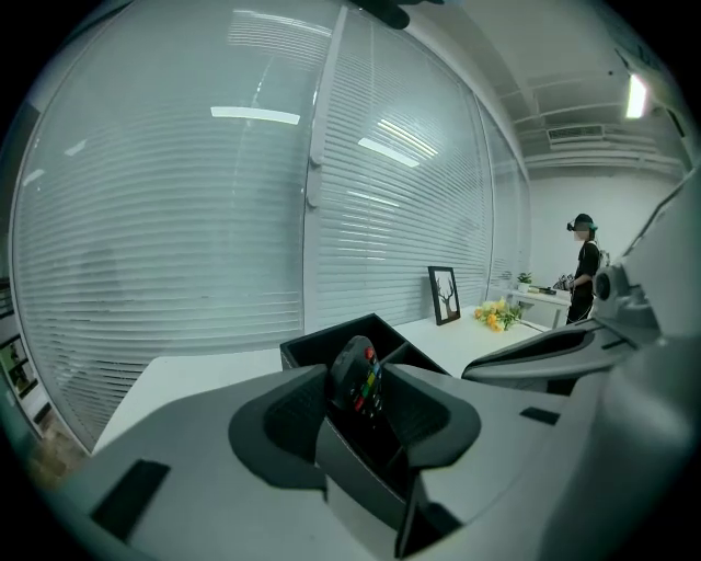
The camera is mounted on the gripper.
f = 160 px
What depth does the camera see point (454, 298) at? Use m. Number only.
0.573
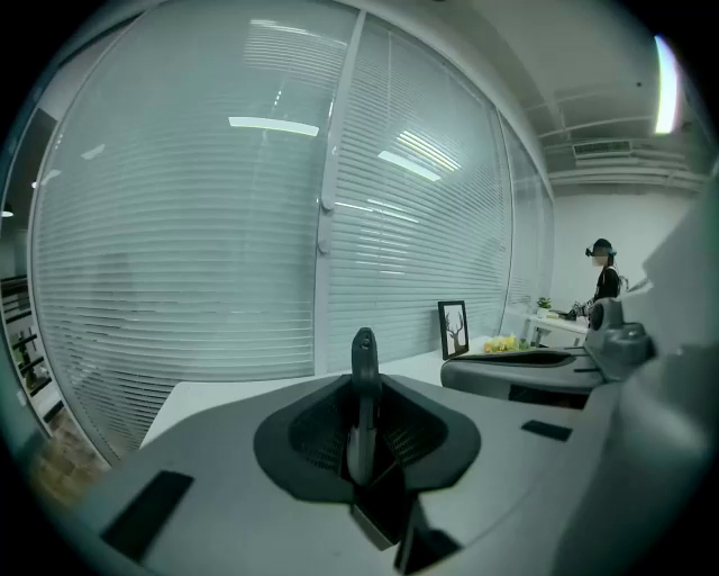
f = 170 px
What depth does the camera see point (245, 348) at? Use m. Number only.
0.346
